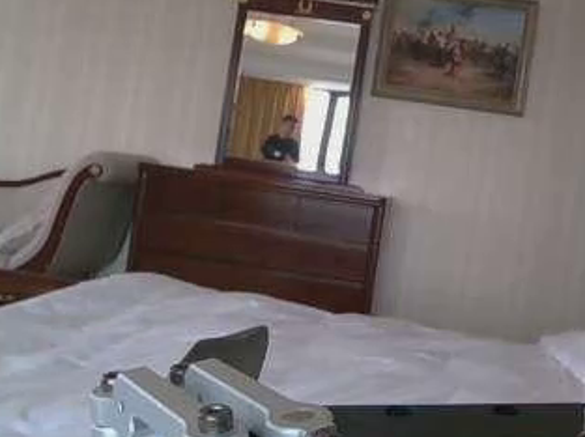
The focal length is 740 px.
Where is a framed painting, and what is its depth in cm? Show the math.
Pixel: (455, 49)
Edge pixels: (380, 38), (530, 58)
Size in pixels = √((530 - 380)² + (58 - 38)²) = 151 px
Physical size ≈ 76.9 cm
Distance = focal length × physical size / size in pixels = 740 × 76.9 / 151 = 376.9 cm
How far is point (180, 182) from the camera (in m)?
3.345
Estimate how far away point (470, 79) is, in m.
3.752
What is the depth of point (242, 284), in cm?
332.0
